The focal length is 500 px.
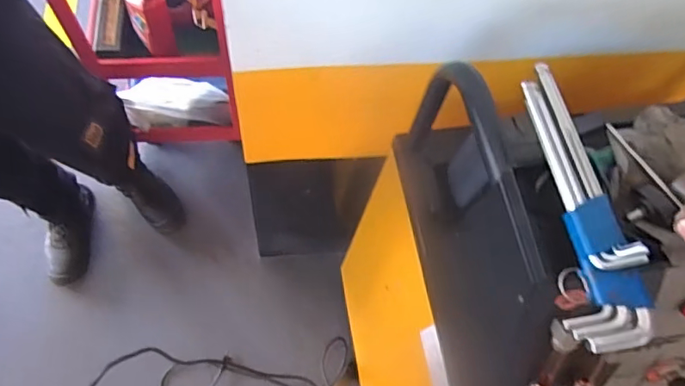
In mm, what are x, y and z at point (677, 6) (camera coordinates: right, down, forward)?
(429, -241, 720)

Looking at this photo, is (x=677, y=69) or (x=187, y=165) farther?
(x=187, y=165)

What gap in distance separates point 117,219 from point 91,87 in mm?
552

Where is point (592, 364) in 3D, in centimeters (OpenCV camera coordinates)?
(22.2, 15.5, 48.1)

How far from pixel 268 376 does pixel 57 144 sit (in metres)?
0.768

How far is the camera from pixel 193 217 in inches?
54.12

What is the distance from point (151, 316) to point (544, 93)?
46.55 inches

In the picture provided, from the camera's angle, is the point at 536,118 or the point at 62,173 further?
the point at 62,173

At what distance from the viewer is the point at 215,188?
147.1cm

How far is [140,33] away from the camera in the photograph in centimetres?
106.1

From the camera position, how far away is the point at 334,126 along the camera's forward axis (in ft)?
2.593

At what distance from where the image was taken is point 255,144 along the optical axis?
2.611 feet

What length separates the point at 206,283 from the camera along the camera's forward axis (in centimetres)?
134.9

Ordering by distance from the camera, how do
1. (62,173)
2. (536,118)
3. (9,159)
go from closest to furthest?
1. (536,118)
2. (9,159)
3. (62,173)

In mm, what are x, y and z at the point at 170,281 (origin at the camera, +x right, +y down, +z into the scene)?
(-480, 245, 1338)

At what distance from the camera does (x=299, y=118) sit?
76.5 centimetres

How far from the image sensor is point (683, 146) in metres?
0.432

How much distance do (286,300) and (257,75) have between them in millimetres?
810

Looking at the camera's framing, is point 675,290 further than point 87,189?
No

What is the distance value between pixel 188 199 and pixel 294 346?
0.560 m

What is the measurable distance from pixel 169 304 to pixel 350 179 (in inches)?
24.68

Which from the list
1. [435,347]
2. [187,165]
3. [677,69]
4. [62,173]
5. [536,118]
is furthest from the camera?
[187,165]

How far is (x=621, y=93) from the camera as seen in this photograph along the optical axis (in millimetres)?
742
